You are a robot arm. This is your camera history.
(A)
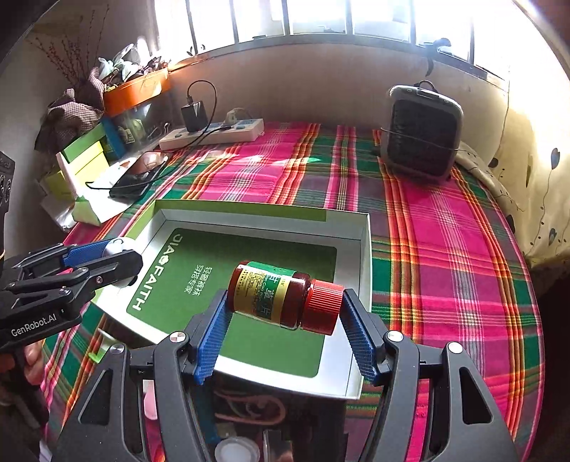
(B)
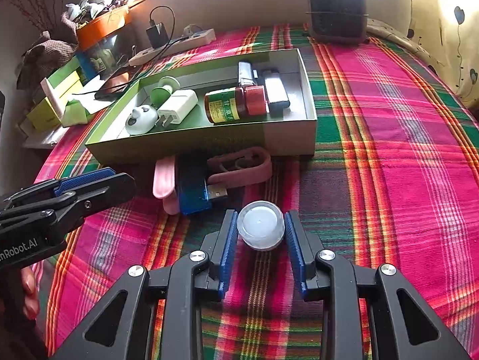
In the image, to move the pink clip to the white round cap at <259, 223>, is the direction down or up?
down
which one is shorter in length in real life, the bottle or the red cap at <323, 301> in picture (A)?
red cap
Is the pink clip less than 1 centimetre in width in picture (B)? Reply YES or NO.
NO
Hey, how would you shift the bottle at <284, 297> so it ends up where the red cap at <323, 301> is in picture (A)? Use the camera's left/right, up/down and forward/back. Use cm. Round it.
2 right, 0 down and 0 back
